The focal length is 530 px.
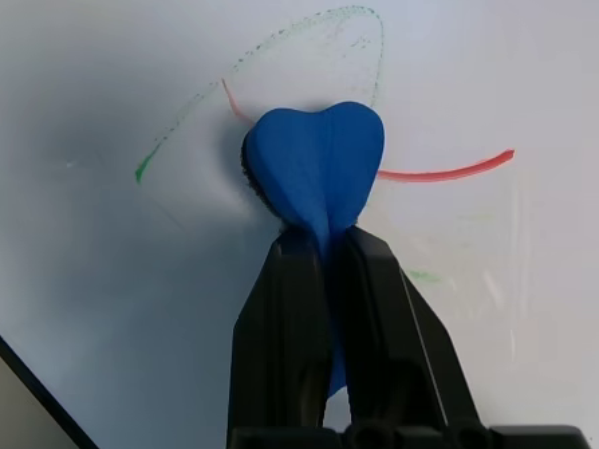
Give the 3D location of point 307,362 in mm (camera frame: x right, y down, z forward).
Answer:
(1, 22, 84)

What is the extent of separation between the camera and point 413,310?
0.321 ft

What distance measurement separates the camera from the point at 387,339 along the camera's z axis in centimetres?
8.9

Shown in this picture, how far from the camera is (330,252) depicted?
0.129 m

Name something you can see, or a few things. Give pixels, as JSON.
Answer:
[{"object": "eraser", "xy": [312, 164]}]

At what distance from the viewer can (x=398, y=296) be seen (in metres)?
0.100

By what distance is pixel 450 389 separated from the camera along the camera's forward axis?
83 millimetres

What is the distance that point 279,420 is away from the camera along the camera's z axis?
77 millimetres

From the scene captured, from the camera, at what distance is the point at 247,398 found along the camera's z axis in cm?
8.2

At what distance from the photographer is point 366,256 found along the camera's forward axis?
0.112m

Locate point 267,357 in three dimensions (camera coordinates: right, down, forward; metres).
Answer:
(-0.005, 0.022, 0.087)
